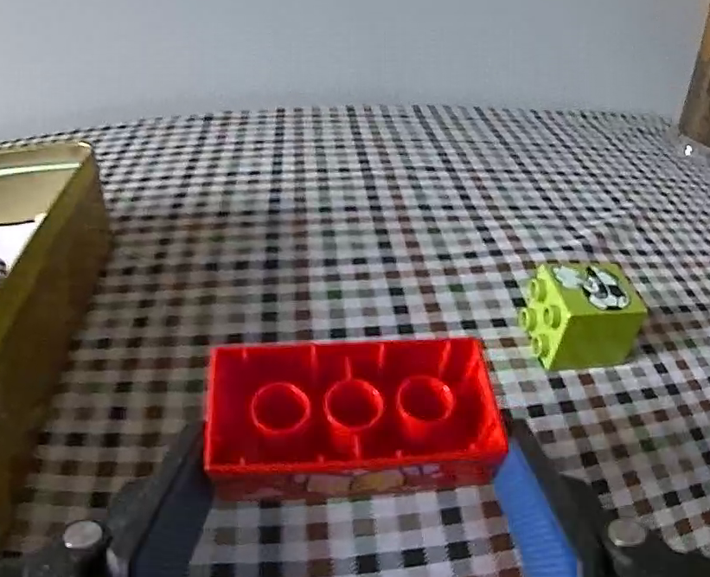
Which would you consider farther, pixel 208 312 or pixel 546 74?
pixel 546 74

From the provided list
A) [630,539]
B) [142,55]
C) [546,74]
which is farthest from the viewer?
[546,74]

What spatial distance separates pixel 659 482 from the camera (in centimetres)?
15.8

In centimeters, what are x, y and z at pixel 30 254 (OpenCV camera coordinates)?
(-11.5, -1.2, 16.2)

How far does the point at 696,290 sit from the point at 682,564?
0.24 metres

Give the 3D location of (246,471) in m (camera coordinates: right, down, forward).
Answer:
(-0.021, 0.036, 0.097)

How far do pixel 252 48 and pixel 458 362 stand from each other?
344 millimetres

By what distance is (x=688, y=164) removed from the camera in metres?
0.39

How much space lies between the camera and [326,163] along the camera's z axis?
1.078 ft

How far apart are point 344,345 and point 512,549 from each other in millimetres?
85

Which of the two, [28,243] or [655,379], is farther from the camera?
[655,379]

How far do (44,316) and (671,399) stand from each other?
0.25 metres

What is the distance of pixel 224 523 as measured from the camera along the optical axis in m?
0.14

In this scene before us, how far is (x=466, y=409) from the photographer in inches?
4.50

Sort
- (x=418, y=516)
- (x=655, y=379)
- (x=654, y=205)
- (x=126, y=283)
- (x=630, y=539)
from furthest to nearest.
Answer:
(x=654, y=205)
(x=126, y=283)
(x=655, y=379)
(x=418, y=516)
(x=630, y=539)

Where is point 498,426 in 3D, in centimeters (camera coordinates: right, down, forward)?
(3.0, 2.9, 10.6)

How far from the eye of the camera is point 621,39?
415 millimetres

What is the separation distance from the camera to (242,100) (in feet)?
1.32

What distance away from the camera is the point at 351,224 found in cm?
27.4

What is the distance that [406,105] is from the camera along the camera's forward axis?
419 mm

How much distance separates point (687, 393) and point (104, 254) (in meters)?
0.28

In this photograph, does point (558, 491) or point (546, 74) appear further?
point (546, 74)
